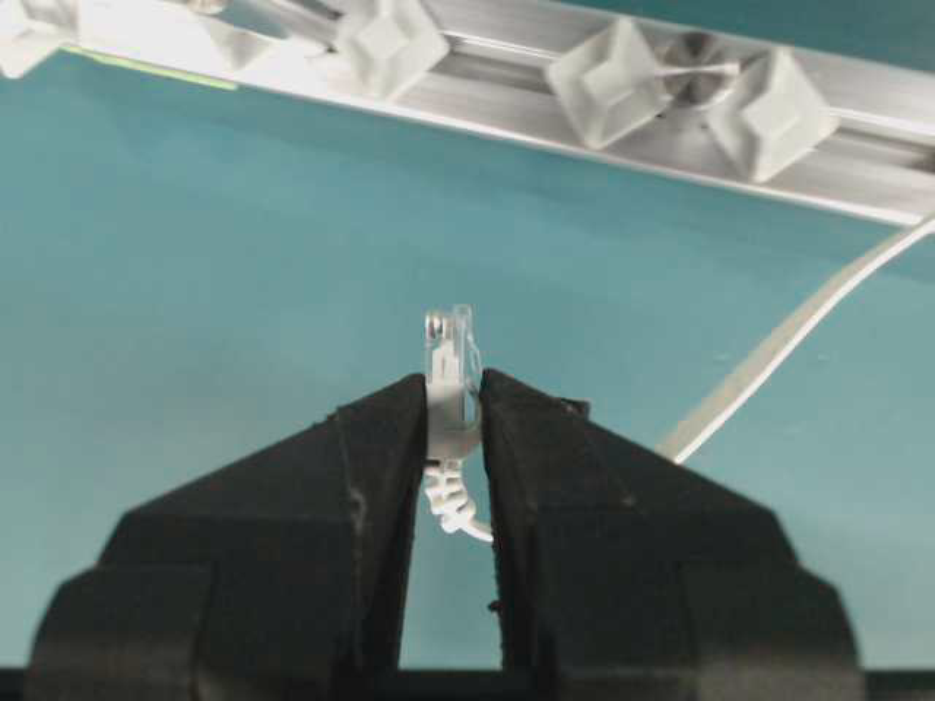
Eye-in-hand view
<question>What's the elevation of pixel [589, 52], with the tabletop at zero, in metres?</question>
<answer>0.034</answer>
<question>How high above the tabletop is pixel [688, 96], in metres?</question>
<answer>0.033</answer>
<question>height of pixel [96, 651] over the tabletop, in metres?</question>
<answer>0.189</answer>
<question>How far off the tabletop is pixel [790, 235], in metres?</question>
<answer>0.000</answer>
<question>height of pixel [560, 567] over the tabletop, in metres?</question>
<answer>0.173</answer>
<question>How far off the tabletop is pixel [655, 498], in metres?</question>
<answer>0.160</answer>
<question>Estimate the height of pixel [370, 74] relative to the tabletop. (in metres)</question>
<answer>0.036</answer>
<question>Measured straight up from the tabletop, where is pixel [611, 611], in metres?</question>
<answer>0.177</answer>
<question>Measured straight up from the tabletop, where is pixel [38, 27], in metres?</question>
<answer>0.037</answer>
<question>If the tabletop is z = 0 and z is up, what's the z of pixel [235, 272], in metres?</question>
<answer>0.000</answer>
